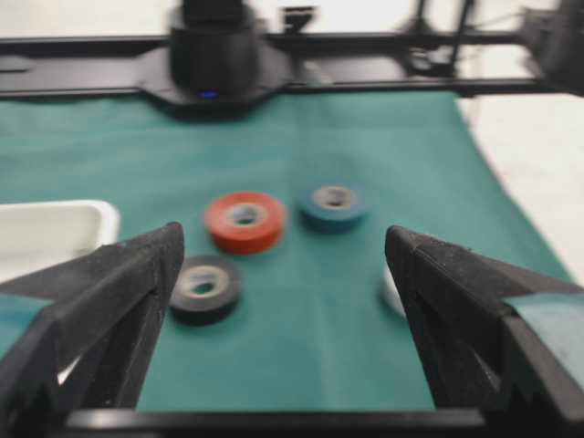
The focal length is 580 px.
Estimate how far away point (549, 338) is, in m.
0.090
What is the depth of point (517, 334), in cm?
9.1
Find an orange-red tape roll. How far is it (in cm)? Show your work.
Position in the image: (244, 221)
Opposite edges: (205, 223), (284, 223)
Size in pixels = 284 - 205 = 79 px
True size ≈ 7.5 cm
Distance from the camera = focal length * true size / size in pixels = 580 * 7.5 / 79 = 55.1 cm
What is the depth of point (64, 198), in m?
0.604
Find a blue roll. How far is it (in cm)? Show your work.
Position in the image: (331, 207)
Opposite edges: (300, 211), (364, 205)
Size in pixels = sqrt((364 - 300)^2 + (211 - 205)^2) = 64 px
True size ≈ 6.6 cm
Distance from the camera = focal length * true size / size in pixels = 580 * 6.6 / 64 = 59.8 cm
